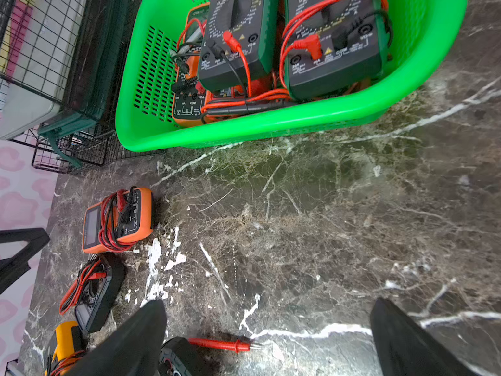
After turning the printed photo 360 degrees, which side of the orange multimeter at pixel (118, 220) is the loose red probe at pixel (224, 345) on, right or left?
right

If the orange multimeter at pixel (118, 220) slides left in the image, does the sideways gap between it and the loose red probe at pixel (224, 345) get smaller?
no

